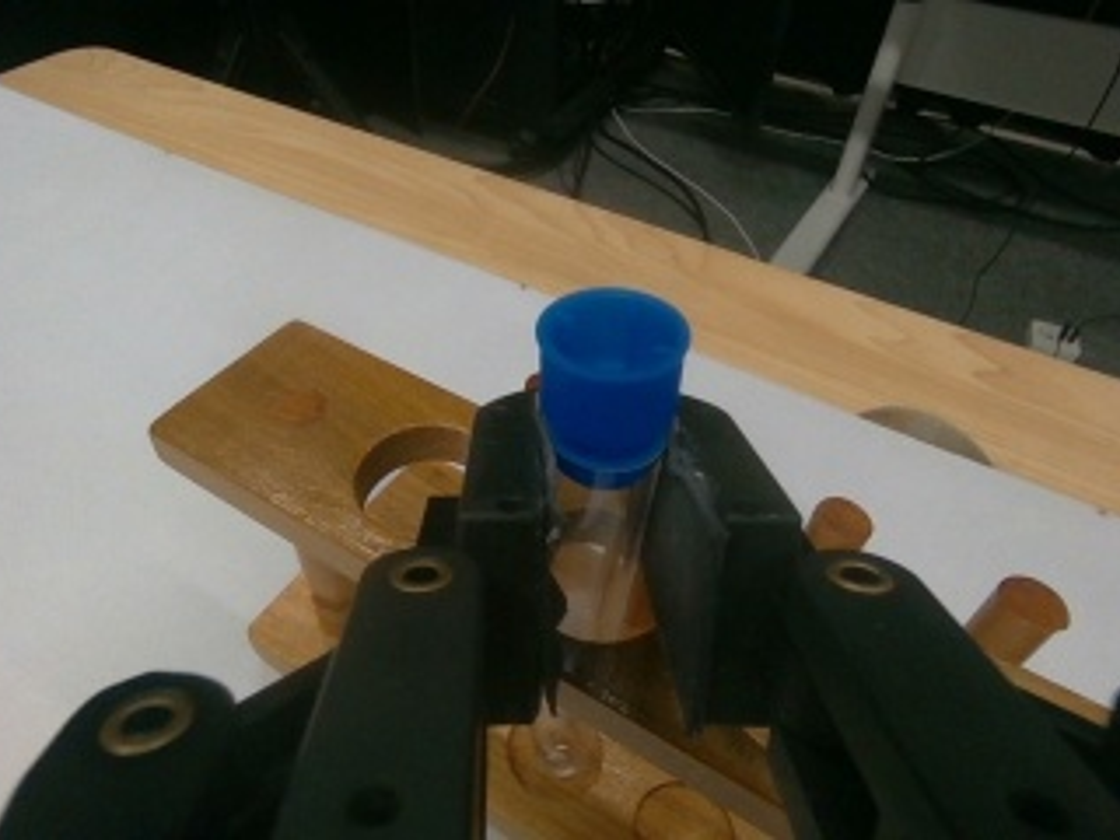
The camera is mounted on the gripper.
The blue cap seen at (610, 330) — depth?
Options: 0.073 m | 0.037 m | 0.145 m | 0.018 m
0.073 m
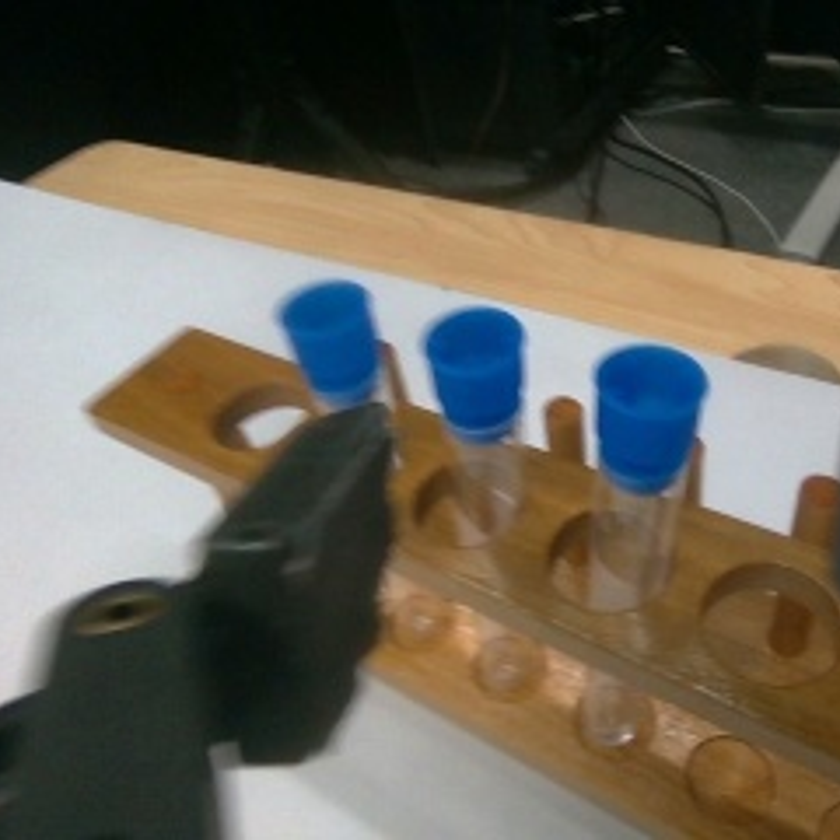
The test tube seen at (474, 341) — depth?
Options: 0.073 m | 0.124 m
0.124 m
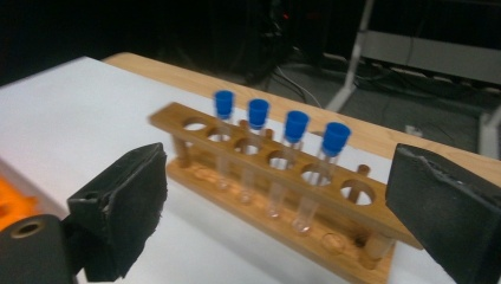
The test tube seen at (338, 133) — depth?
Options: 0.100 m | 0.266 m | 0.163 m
0.163 m
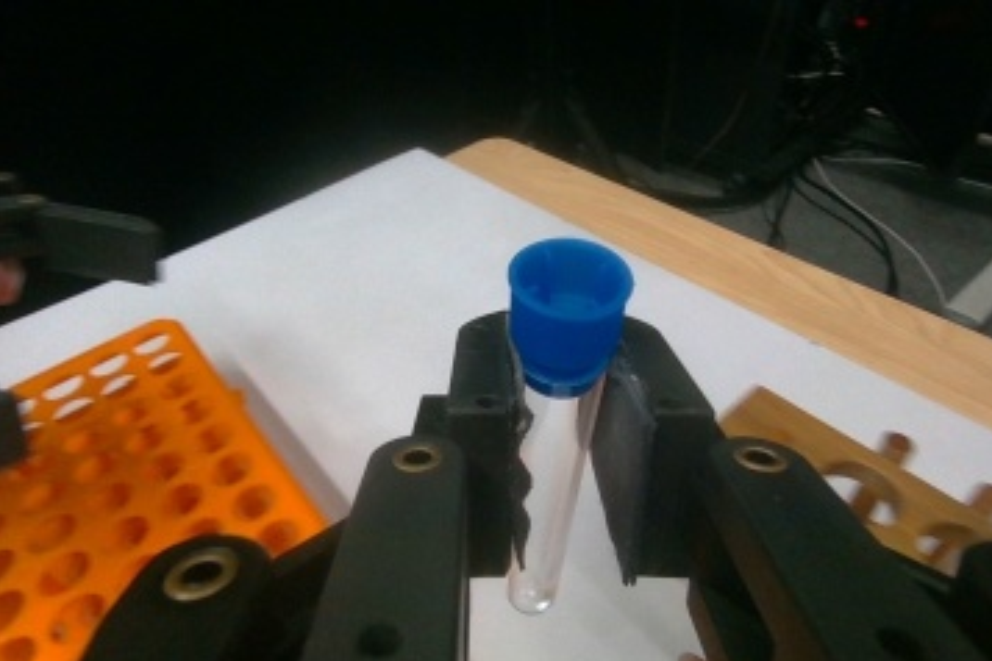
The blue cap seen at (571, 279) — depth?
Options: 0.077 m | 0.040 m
0.077 m
